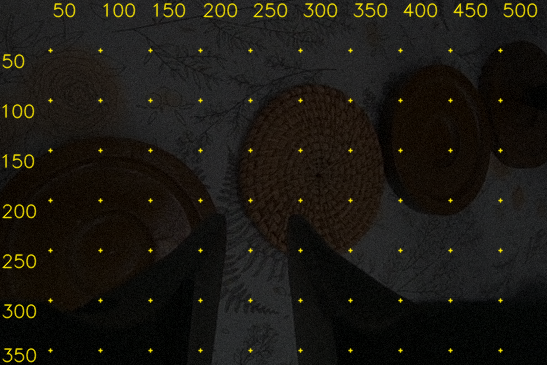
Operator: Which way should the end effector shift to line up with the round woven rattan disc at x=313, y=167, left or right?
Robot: right
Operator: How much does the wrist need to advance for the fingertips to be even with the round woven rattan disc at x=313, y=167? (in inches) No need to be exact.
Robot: 3 inches
